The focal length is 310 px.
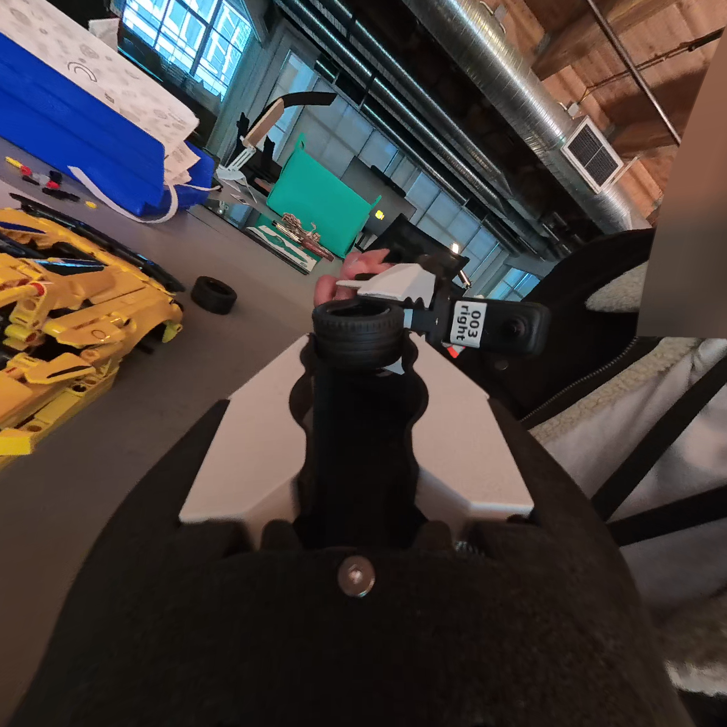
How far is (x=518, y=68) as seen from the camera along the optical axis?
9.159ft

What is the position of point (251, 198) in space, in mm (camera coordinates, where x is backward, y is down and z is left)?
(-1211, -655, 446)

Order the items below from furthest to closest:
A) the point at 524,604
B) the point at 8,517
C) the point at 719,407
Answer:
the point at 719,407
the point at 8,517
the point at 524,604

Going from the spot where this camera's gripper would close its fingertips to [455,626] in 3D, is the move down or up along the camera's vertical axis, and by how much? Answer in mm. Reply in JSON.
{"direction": "down", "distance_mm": 53}

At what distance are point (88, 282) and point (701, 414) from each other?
41.0 cm

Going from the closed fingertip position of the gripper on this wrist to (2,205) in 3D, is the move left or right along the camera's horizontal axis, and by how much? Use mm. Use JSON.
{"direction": "left", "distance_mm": 312}

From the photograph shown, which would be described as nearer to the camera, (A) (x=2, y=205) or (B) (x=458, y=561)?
(B) (x=458, y=561)

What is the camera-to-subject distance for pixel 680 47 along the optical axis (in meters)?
2.50

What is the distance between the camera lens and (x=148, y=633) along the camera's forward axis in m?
0.04

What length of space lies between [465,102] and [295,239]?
17.155 feet

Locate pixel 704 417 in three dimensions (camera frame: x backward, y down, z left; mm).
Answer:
(-222, 39, -248)

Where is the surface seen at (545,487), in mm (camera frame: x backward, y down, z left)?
(-68, 28, -41)

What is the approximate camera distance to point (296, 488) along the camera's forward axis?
6.9cm

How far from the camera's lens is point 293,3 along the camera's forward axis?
454.0 centimetres

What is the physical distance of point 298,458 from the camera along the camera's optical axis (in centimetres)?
7.4

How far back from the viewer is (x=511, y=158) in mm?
4970

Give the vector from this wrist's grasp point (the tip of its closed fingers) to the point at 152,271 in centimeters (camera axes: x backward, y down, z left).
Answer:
(-7.1, -5.3, 15.4)

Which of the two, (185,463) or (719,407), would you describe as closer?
(185,463)

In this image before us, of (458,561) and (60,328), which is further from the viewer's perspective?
(60,328)

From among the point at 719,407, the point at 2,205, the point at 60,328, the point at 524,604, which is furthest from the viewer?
the point at 2,205

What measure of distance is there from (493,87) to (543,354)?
12.786 feet

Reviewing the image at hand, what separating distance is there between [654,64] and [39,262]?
15.170 ft

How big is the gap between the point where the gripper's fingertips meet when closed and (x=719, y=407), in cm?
26.8

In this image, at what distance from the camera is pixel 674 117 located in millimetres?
2987

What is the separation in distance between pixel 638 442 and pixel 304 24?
708.6cm

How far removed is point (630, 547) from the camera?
8.50 inches

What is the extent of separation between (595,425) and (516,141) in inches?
230.80
